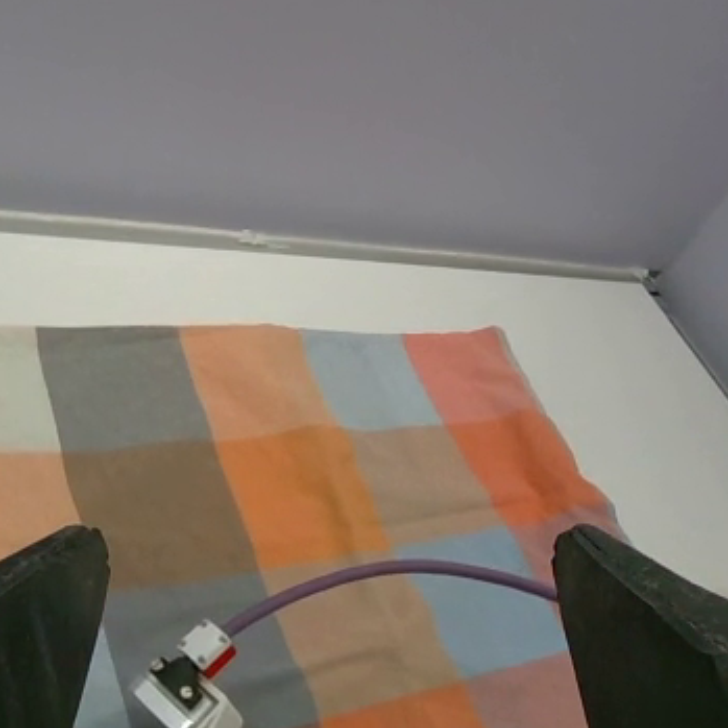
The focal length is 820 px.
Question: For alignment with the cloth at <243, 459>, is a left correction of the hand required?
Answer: yes

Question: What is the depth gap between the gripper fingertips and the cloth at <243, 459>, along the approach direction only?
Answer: 26.4 centimetres in the pointing direction.

